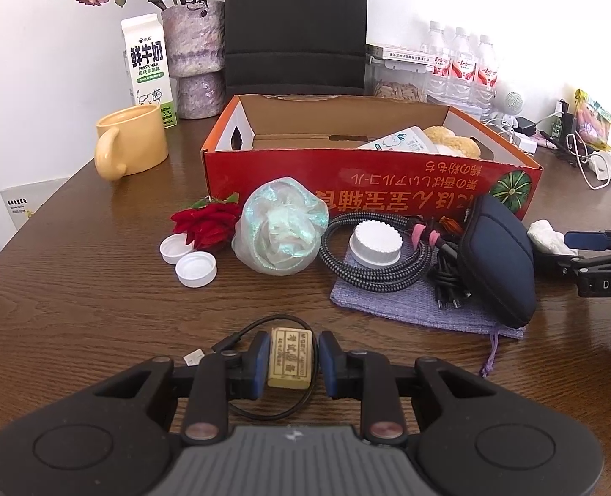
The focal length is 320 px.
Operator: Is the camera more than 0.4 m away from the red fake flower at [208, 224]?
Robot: No
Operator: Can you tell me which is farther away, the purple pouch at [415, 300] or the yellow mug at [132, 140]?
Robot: yellow mug
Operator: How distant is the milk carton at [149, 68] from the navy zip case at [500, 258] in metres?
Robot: 0.581
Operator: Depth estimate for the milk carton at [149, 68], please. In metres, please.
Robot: 0.444
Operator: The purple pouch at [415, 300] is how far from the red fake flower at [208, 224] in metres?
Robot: 0.155
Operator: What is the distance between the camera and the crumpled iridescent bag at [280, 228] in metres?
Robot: 0.191
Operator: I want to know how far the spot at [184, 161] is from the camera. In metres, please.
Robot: 0.392
